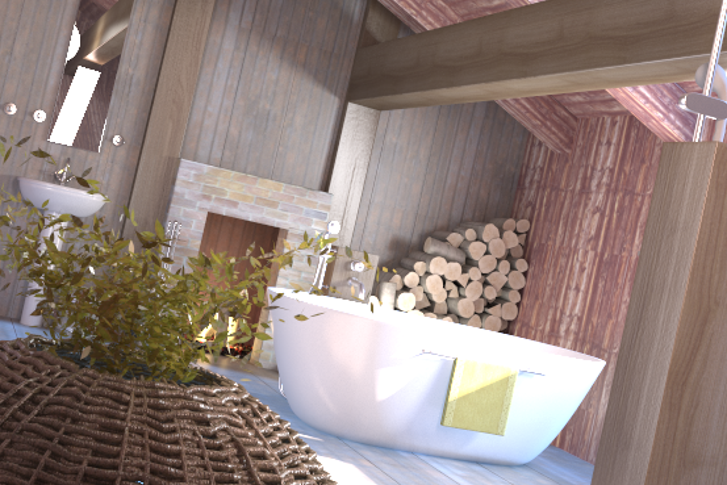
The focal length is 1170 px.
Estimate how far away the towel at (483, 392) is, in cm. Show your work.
Opposite edges: (485, 362), (471, 430)
Physical span ≈ 35.2 cm
Span in the image = √((485 - 471)² + (430 - 362)²) = 69 px
Distance = focal length × physical span / span in the image = 1170 × 35.2 / 69 = 596.9 cm
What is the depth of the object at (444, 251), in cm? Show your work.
Opposite edges: (424, 242), (465, 259)
Physical span ≈ 31.9 cm
Span in the image = √((465 - 424)² + (259 - 242)²) = 44 px
Distance = focal length × physical span / span in the image = 1170 × 31.9 / 44 = 848.2 cm
